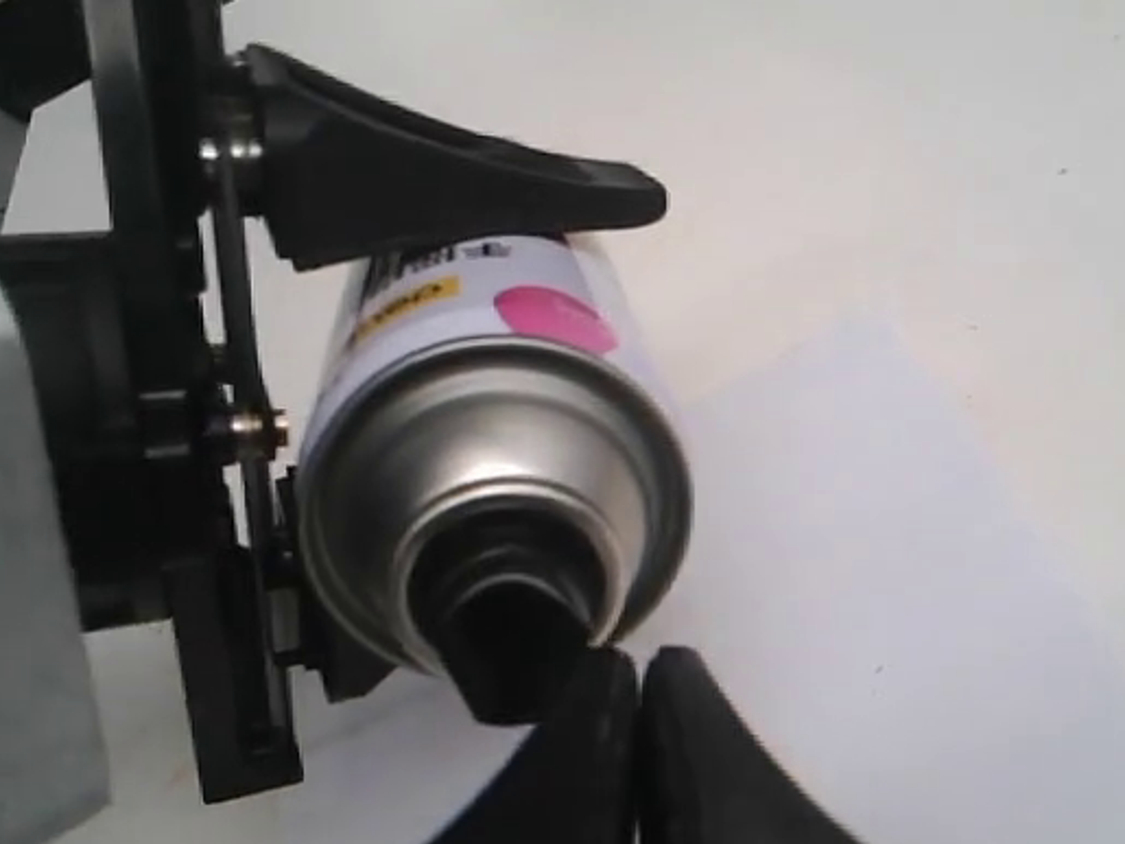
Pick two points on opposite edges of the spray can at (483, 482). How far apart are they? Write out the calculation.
Actual span ≈ 5.7 cm
Edges: (299, 513), (681, 450)
Span in the image = √((681 − 299)² + (513 − 450)²) = 387 px
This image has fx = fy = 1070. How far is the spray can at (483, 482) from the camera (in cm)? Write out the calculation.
Depth = focal length × actual span / span in the image = 1070 × 5.7 / 387 = 15.8 cm
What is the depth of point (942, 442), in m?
0.30
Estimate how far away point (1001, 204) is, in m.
0.35
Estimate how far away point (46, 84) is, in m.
1.45
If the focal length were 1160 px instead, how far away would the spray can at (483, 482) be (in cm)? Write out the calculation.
Depth = focal length × actual span / span in the image = 1160 × 5.7 / 387 = 17.1 cm
